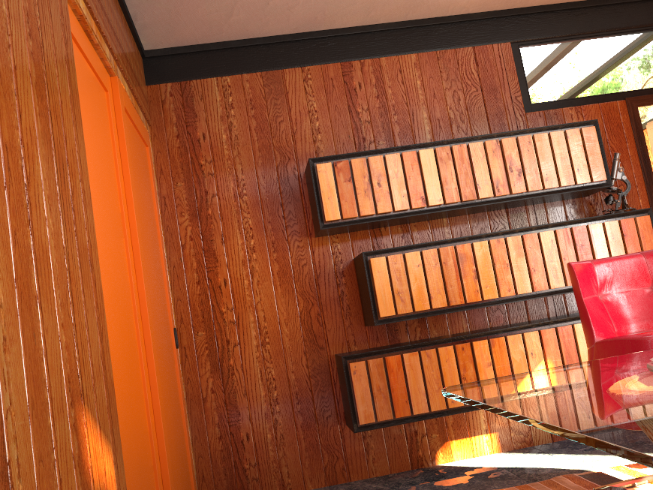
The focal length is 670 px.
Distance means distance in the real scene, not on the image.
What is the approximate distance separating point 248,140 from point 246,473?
184 centimetres

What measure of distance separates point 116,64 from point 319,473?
233cm

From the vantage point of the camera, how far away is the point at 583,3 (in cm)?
414

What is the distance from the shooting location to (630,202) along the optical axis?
13.2 feet

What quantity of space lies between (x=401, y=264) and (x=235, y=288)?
94cm

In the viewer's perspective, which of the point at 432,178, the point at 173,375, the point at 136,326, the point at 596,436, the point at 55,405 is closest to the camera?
the point at 596,436

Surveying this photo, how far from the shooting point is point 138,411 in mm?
2460

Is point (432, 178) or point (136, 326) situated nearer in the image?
point (136, 326)

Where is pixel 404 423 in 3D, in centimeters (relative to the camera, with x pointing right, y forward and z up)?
(40, 342, -91)

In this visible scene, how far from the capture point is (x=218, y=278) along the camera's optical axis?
146 inches

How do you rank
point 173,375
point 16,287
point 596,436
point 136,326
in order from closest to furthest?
1. point 596,436
2. point 16,287
3. point 136,326
4. point 173,375

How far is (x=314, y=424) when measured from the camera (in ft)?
12.0

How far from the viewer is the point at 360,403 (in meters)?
3.39

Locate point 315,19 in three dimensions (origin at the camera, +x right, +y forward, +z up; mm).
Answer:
(-62, 3790, 1289)

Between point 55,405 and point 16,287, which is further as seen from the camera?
point 55,405

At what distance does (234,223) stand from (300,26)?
3.96 ft

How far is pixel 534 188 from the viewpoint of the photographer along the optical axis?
3.64m

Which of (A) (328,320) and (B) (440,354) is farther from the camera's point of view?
(A) (328,320)

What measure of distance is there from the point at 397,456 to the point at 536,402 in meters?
2.38

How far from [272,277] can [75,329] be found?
2208mm

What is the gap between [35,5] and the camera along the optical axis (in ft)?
5.33

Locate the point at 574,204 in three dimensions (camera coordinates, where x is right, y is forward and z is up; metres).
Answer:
(1.48, 3.99, 0.24)

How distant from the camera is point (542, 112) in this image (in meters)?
4.04
